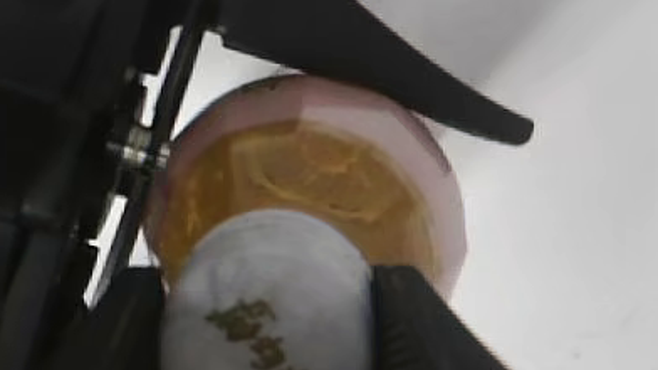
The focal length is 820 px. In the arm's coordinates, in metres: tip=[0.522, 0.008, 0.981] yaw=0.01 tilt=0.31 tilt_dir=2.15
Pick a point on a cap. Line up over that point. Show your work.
Cap: at (267, 330)
Going straight down, the gripper lands at: (271, 327)
Error right in the image ≈ 0.002 m
Error up in the image ≈ 0.006 m
Image right, in the arm's axes = (cos(yaw), sin(yaw)) = (cos(0.01), sin(0.01)) = (1.000, 0.010)
Image up, in the arm's axes = (-sin(yaw), cos(yaw)) = (-0.010, 1.000)
Move = error right × image right + error up × image up = 0.002 × (1.000, 0.010) + 0.006 × (-0.010, 1.000) = (0.002, 0.006) m
New position = tip + move = (0.522, 0.008) + (0.002, 0.006) = (0.524, 0.014) m
Distance to move = √(0.002² + 0.006²) = 0.006 m
Already lined up (within 0.02 m)? 0.006 < 0.02, so yes
